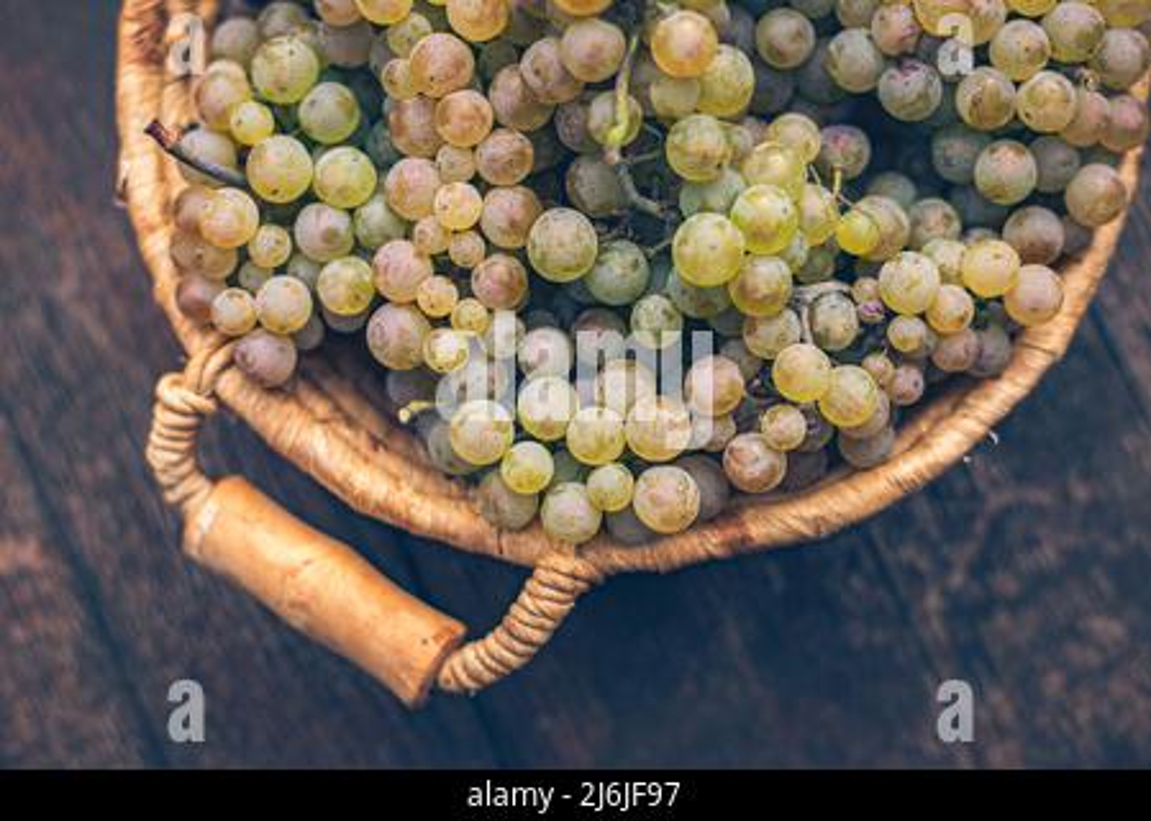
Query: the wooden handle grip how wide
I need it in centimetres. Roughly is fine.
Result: Approx. 2 cm
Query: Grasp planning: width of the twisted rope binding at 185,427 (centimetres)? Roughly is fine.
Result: Approx. 1 cm
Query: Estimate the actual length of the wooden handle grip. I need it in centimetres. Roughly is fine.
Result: Approx. 7 cm
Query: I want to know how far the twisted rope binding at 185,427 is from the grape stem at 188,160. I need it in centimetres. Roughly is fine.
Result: Approx. 7 cm
